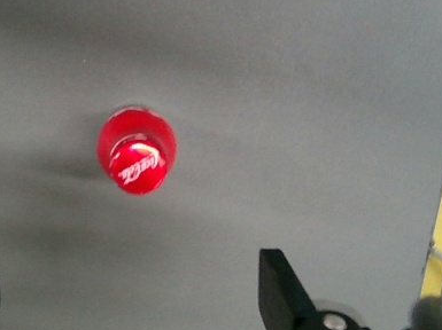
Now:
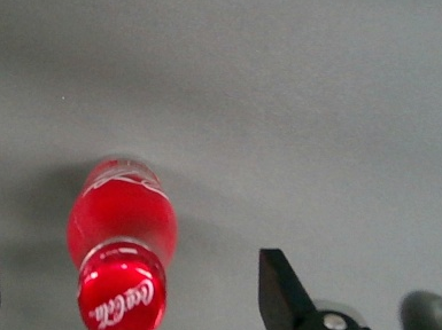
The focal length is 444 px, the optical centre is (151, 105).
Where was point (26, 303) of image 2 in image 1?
[63, 225]
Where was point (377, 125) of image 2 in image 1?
[341, 74]
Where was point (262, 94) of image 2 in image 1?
[245, 52]
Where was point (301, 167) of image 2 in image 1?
[279, 110]
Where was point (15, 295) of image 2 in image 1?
[53, 218]
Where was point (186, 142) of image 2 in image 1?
[185, 93]
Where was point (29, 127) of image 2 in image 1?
[58, 85]
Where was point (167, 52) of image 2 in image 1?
[166, 20]
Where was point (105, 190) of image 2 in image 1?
[123, 115]
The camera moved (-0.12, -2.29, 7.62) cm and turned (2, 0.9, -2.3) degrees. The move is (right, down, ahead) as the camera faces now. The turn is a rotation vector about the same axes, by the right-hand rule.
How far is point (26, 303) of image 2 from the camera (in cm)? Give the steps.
Match in image 1: (63, 225)
Lens distortion: small
With the camera's turn undone = (63, 225) rotated by (-2, -0.9, 2.3) degrees = (50, 238)
Shift in y = 238 - 303 = -65 px
Pixels from centre = 238 - 105 = 133 px
Depth = (focal length * move down - pixels from centre * move ahead) / shift = (444 * (-2.29) - 133 * 7.62) / (-65) = (-1016.76 - 1013.46) / (-65) = -2030.22 / (-65) = 31.2 cm
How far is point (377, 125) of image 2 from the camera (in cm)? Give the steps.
Match in image 1: (341, 74)
Lens distortion: small
With the camera's turn undone = (341, 74) rotated by (-2, -0.9, 2.3) degrees = (333, 97)
Shift in x = 333 - 377 = -44 px
Pixels from centre = 333 - 151 = 182 px
Depth = (focal length * move right - pixels from centre * move ahead) / shift = (444 * (-0.12) - 182 * 7.62) / (-44) = (-53.28 - 1386.84) / (-44) = -1440.12 / (-44) = 32.7 cm
